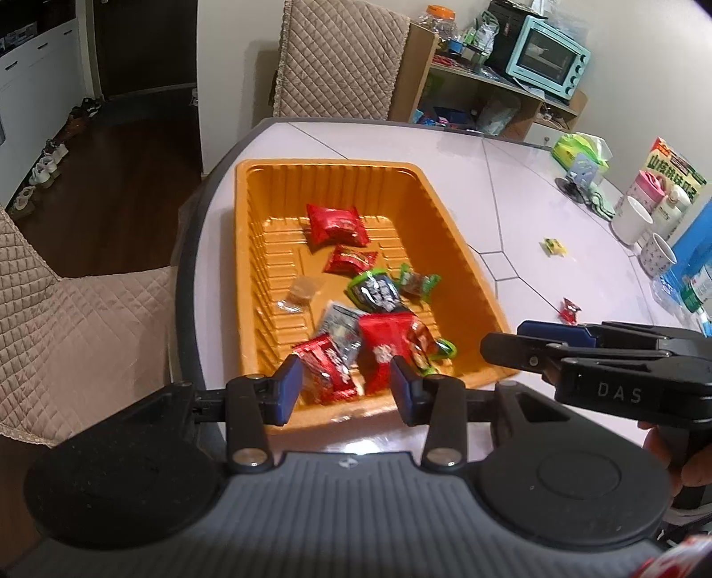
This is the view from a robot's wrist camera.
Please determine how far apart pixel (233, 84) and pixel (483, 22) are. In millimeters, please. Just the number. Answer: 1104
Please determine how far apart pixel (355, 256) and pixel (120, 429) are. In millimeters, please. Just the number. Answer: 289
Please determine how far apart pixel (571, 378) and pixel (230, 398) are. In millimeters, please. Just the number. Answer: 135
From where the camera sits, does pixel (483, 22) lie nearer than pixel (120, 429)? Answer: no
